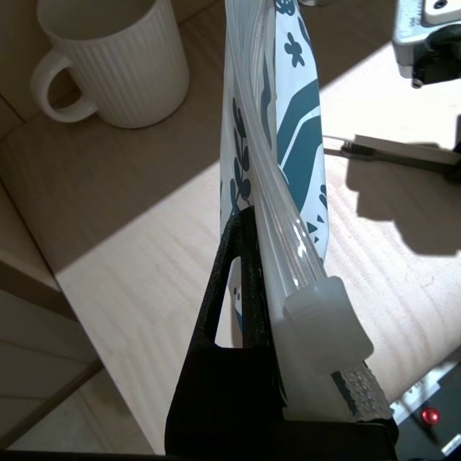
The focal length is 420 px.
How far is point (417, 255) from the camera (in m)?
0.283
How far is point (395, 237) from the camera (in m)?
0.291
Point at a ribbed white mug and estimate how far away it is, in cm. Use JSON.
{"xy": [120, 64], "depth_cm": 28.9}
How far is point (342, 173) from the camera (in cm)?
31.5
